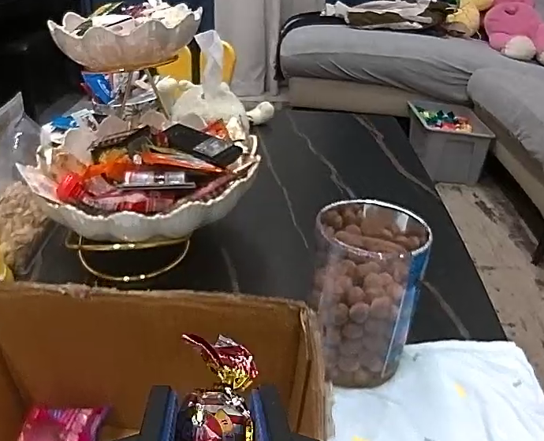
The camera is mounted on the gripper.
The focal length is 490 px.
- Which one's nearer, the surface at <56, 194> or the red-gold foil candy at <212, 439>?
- the red-gold foil candy at <212, 439>
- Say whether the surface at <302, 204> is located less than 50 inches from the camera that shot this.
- yes
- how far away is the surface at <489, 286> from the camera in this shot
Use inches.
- around 47.7 inches
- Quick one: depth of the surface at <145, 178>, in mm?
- around 507 millimeters
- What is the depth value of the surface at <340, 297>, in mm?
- around 392 millimeters
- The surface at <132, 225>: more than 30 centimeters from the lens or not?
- yes
